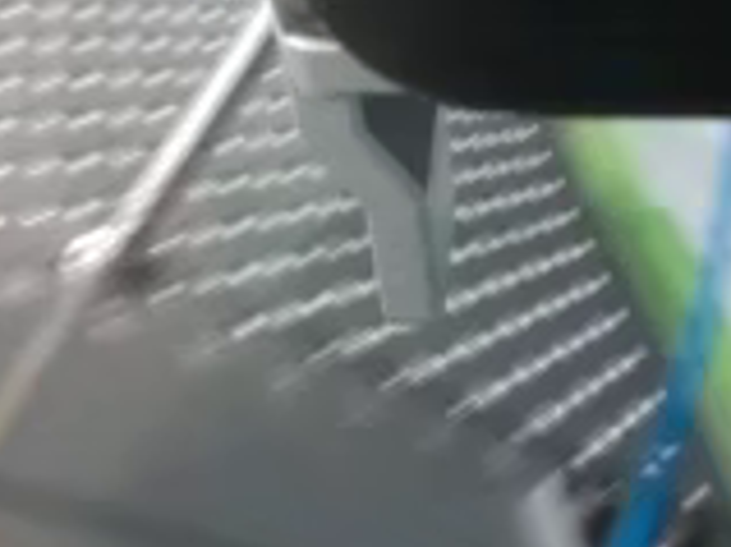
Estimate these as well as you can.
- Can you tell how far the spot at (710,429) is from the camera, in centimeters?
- 42 centimeters.
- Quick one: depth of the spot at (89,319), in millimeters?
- 294 millimeters.
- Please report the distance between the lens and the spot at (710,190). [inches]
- 25 inches.
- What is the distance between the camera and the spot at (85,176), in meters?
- 0.33 meters.
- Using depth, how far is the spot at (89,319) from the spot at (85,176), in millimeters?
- 51 millimeters.
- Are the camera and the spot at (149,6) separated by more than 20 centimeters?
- Yes.
